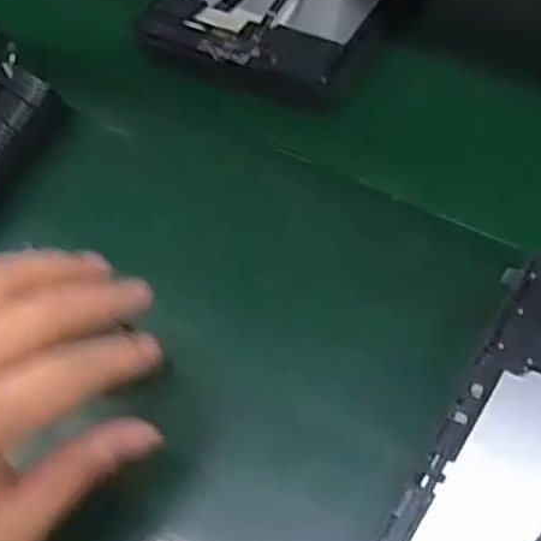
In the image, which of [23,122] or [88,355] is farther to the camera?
[23,122]

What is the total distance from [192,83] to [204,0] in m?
0.07

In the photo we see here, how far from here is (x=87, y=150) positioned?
0.46m

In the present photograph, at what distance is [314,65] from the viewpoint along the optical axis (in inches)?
17.32

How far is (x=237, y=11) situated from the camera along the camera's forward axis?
481 millimetres

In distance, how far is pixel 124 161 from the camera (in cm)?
45.7

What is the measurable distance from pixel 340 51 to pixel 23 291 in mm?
257

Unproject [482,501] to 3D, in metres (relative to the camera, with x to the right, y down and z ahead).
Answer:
(0.089, 0.097, 0.292)

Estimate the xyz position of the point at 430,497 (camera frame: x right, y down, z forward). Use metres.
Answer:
(0.068, 0.095, 0.294)

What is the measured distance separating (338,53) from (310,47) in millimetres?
18

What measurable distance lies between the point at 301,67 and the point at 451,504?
27.6cm

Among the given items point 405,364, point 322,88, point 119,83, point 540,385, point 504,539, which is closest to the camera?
point 504,539

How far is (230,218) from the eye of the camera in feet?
1.36

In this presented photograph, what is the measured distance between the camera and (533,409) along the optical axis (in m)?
0.31

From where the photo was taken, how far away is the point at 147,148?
462 mm

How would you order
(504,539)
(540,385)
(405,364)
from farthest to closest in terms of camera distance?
(405,364) → (540,385) → (504,539)

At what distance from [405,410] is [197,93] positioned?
251 millimetres

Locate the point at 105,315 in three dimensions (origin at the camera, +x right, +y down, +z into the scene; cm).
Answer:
(-6.9, 1.9, 30.2)

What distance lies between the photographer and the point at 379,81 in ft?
1.57

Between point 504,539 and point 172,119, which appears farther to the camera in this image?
point 172,119

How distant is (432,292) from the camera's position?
367 millimetres

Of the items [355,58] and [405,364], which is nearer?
[405,364]

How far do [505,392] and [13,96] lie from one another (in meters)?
0.35
